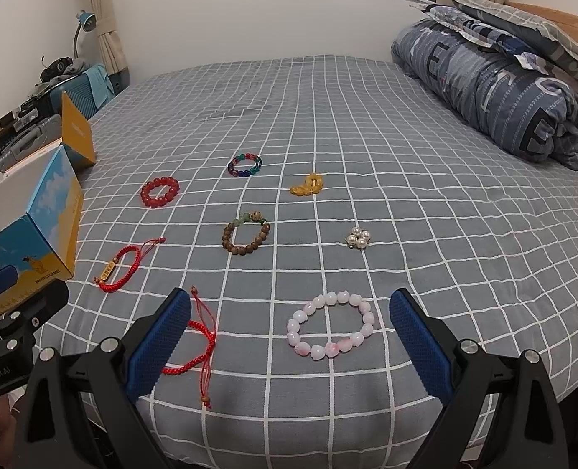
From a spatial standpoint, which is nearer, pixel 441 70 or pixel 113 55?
pixel 441 70

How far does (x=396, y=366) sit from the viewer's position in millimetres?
183

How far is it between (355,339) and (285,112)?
0.619m

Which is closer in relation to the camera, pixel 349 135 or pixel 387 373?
pixel 387 373

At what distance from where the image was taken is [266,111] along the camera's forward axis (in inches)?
26.07

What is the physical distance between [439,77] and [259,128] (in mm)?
659

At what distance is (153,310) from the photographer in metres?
0.231

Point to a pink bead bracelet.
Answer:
(330,326)

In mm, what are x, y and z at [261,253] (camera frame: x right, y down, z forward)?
(-30, 21, 283)

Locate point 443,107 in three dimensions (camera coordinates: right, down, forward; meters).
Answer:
(0.543, -0.441, 0.705)

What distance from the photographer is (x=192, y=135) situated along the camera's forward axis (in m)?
0.565

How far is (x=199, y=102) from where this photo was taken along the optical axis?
0.786m

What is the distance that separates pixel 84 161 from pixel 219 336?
0.568m

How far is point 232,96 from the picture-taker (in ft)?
2.616

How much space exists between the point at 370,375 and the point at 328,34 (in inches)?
51.38

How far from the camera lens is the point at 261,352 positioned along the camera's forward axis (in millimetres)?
200

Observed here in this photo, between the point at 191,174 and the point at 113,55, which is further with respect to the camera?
the point at 113,55

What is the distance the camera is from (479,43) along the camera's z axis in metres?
0.431
